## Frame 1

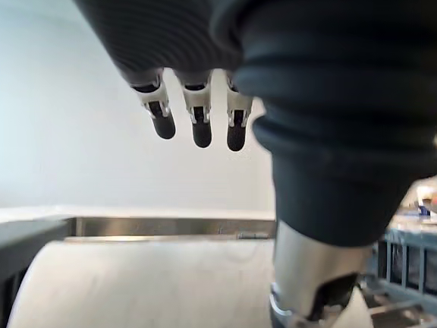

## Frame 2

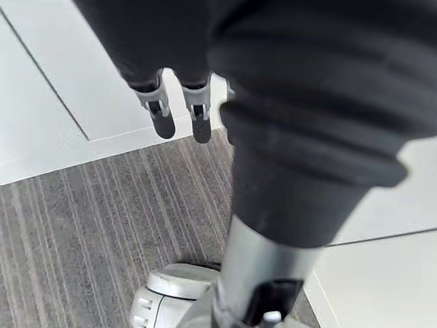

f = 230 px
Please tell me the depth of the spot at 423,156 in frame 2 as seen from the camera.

~8.0 inches

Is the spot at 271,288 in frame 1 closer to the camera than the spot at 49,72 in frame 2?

Yep

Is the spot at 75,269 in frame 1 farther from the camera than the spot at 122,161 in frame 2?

Nope

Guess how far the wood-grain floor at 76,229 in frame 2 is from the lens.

~23.6 inches

